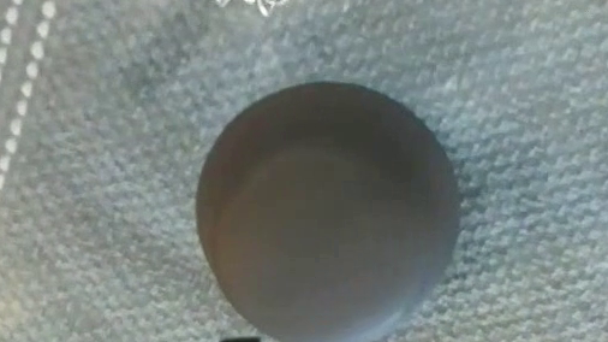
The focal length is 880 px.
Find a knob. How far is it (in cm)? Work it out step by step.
Pixel: (328, 213)
Edge pixels: (232, 305), (419, 118)
Apparent span = sqrt((419 - 232)**2 + (305 - 118)**2) = 264 px
Real span ~ 6.5 cm
Distance from the camera = focal length * real span / apparent span = 880 * 6.5 / 264 = 21.7 cm
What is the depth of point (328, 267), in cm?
21.2
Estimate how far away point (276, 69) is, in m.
0.239
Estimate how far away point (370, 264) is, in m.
0.211
